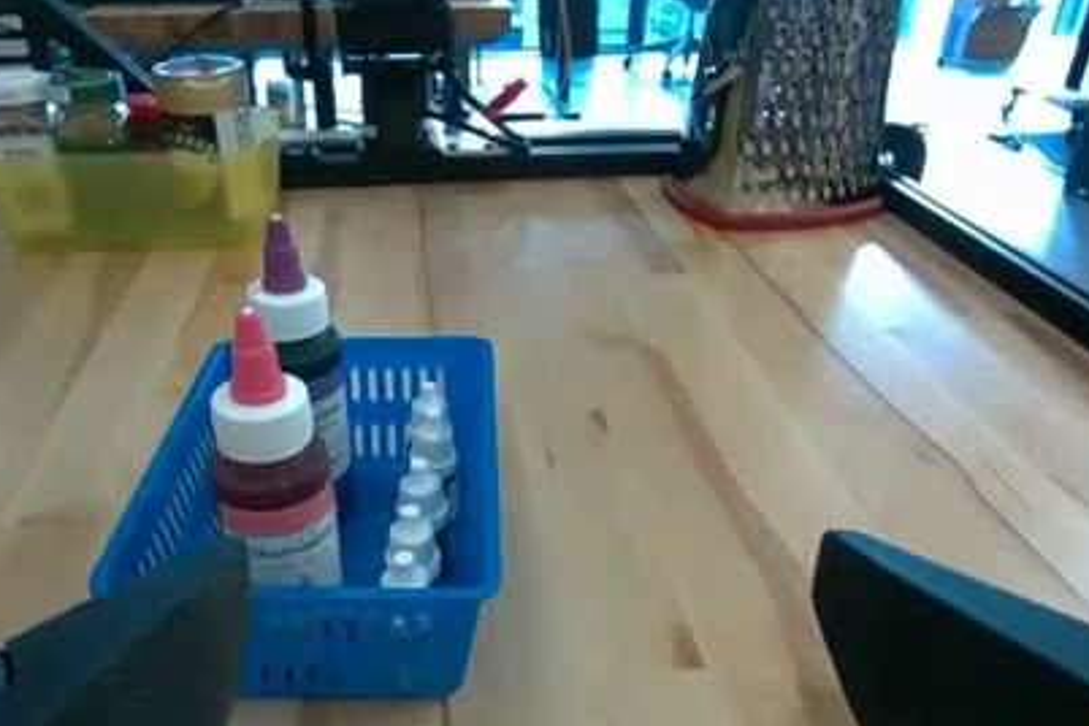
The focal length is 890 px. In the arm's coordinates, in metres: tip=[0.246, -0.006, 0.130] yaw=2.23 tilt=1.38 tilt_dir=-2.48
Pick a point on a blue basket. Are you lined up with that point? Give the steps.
Blue basket: pixel (353, 640)
Going straight down, the gripper lands: below the image
Error right in the image ≈ -0.049 m
Error up in the image ≈ 0.101 m
Image right, in the arm's axes = (cos(yaw), sin(yaw)) = (cos(2.23), sin(2.23)) = (-0.612, 0.790)
Image up, in the arm's axes = (-sin(yaw), cos(yaw)) = (-0.790, -0.612)
Move = error right · image right + error up · image up = -0.049 · (-0.612, 0.790) + 0.101 · (-0.790, -0.612) = (-0.050, -0.101) m
Target = tip + move = (0.246, -0.006) + (-0.050, -0.101) = (0.196, -0.107) m
Distance to move = √((-0.050)² + (-0.101)²) = 0.113 m
Lined up (within 0.02 m)? 0.113 ≥ 0.02, so no
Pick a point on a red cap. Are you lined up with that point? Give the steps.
Red cap: pixel (255, 380)
Going straight down, the gripper lands: below the image
Error right in the image ≈ -0.071 m
Error up in the image ≈ 0.130 m
Image right, in the arm's axes = (cos(yaw), sin(yaw)) = (cos(2.23), sin(2.23)) = (-0.612, 0.790)
Image up, in the arm's axes = (-sin(yaw), cos(yaw)) = (-0.790, -0.612)
Move = error right · image right + error up · image up = -0.071 · (-0.612, 0.790) + 0.130 · (-0.790, -0.612) = (-0.059, -0.136) m
Target = tip + move = (0.246, -0.006) + (-0.059, -0.136) = (0.187, -0.142) m
Distance to move = √((-0.059)² + (-0.136)²) = 0.148 m
Lined up (within 0.02 m)? 0.148 ≥ 0.02, so no
